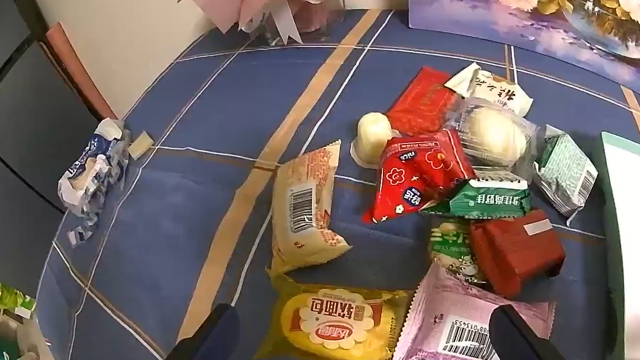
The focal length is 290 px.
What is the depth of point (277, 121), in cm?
30.4
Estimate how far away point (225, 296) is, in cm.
21.6
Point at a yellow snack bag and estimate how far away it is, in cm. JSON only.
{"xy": [304, 240], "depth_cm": 19.5}
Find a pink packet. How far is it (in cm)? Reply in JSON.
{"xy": [448, 318], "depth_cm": 14.7}
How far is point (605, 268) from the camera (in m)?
0.182
